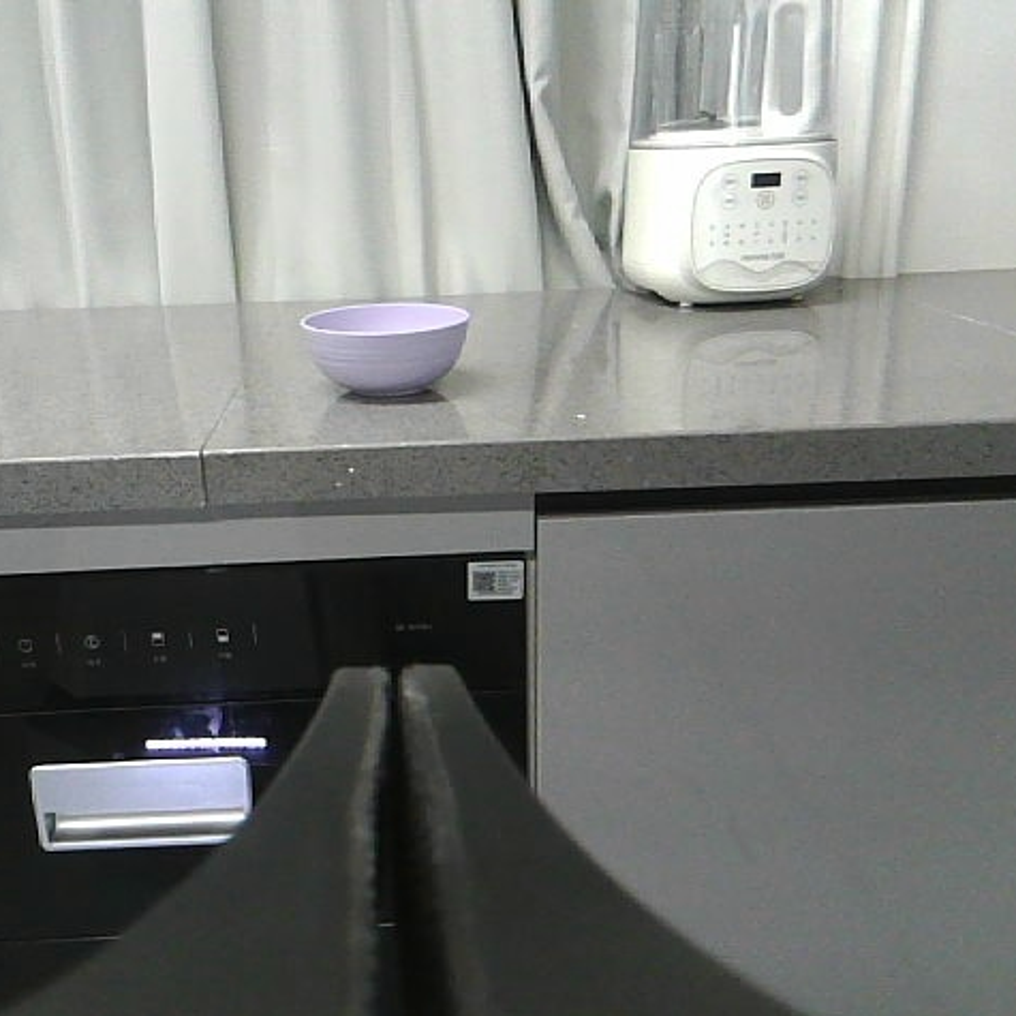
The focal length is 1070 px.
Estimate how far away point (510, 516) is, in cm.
74.9
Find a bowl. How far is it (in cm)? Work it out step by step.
Position in the image: (377, 347)
Opposite edges: (311, 348), (460, 348)
Size in the image = 460 − 311 = 149 px
Physical size ≈ 11.4 cm
Distance from the camera = focal length × physical size / size in the image = 1070 × 11.4 / 149 = 81.9 cm
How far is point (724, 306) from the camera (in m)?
1.161
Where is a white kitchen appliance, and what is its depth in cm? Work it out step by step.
Position in the image: (732, 144)
Opposite edges: (629, 151), (835, 151)
Size in the image = 835 − 629 = 206 px
Physical size ≈ 20.7 cm
Distance from the camera = focal length × physical size / size in the image = 1070 × 20.7 / 206 = 107.5 cm
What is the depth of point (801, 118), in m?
1.100
